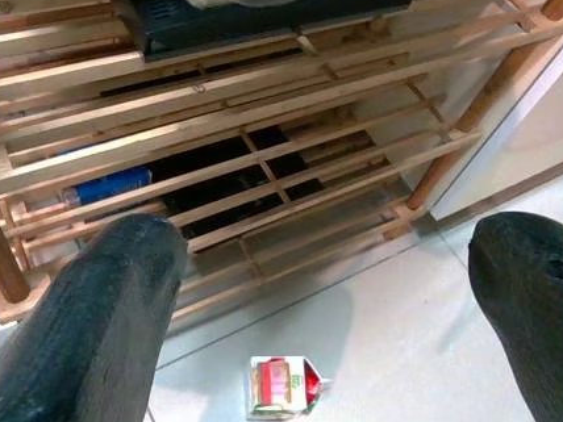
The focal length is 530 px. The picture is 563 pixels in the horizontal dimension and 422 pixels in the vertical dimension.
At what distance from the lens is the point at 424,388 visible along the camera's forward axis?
797 millimetres

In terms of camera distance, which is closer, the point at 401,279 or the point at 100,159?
the point at 100,159

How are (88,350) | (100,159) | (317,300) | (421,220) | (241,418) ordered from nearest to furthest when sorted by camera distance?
1. (88,350)
2. (100,159)
3. (241,418)
4. (317,300)
5. (421,220)

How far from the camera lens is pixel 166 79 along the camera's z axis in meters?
0.419

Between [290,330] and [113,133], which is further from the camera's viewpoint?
[290,330]

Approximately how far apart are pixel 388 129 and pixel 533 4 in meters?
0.263

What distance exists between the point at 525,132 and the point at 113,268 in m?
0.749

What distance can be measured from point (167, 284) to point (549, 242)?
0.062 meters

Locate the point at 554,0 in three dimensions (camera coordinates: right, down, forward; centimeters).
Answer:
(28.8, -22.2, 54.6)

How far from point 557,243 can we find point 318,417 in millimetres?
727

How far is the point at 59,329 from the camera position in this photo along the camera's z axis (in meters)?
0.062

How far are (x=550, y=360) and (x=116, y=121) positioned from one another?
339mm

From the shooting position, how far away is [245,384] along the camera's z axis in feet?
2.463

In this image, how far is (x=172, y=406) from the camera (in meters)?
0.717

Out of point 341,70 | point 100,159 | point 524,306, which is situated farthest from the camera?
point 341,70

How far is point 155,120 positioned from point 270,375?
0.432 meters

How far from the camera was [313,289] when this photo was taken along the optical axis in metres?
0.848

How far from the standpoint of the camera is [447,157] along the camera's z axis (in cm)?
75.4

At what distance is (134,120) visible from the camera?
0.373 meters

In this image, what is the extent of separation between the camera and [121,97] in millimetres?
379

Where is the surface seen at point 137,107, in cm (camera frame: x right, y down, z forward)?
(-10.2, -7.3, 36.8)

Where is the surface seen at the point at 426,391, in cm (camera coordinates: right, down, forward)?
(21.8, 27.0, 79.6)

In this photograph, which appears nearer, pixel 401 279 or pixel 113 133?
pixel 113 133
